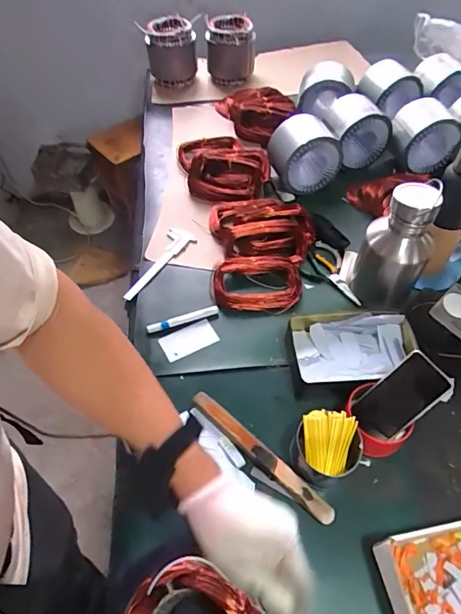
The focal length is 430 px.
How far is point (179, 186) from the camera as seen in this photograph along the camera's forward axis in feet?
3.683

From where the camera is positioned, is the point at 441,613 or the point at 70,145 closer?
the point at 441,613

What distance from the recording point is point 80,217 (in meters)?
2.190

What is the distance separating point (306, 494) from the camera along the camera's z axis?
2.084 ft

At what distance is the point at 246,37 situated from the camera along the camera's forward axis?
1345 millimetres

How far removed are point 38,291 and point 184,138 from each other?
1.032 m

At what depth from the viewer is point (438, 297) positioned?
2.745 feet

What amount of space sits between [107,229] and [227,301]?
155.9 centimetres

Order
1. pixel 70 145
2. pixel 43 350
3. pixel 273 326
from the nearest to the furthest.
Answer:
pixel 43 350 → pixel 273 326 → pixel 70 145

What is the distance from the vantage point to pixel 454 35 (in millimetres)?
1242

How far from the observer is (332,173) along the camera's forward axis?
1.024m

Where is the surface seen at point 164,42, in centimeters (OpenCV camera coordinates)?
(-21.1, -84.2, 135.3)

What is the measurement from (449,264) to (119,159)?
1.362m

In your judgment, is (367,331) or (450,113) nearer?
(367,331)

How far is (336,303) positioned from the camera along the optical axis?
0.891 metres

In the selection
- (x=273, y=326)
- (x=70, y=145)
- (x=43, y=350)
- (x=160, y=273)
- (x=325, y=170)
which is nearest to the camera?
(x=43, y=350)

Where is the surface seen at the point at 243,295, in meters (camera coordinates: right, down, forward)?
(0.027, -0.024, 0.864)

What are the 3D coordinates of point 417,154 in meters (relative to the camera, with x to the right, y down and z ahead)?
(0.475, -0.386, 1.077)

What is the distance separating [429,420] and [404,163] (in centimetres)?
70.9

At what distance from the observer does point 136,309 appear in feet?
2.776

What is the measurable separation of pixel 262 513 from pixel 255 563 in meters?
0.044

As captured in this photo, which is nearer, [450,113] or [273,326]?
[273,326]

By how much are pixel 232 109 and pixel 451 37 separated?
0.665 m
